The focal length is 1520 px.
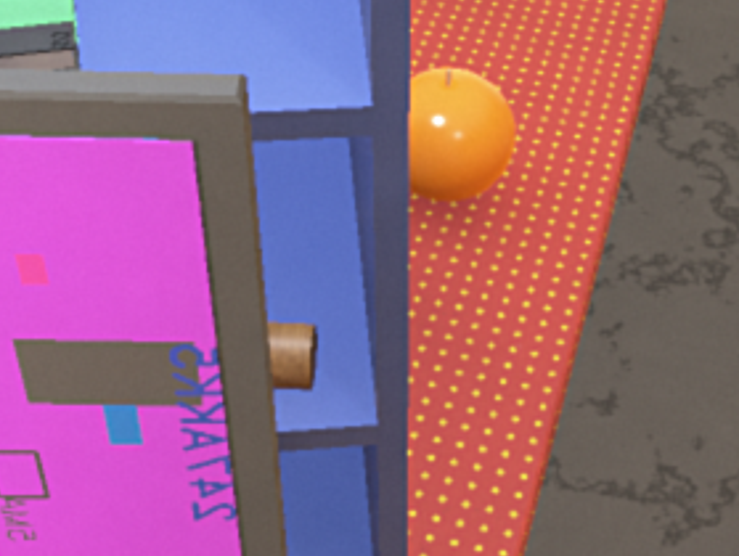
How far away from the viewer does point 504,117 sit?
864mm

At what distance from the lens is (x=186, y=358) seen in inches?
11.75

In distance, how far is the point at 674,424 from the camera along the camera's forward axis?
6.048 feet

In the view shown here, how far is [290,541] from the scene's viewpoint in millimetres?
711

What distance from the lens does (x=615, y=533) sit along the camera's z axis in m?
1.730

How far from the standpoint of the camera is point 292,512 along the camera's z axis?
723 mm

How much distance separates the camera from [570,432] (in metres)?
1.838

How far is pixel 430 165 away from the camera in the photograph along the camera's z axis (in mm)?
854

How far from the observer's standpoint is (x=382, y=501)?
59.8 centimetres
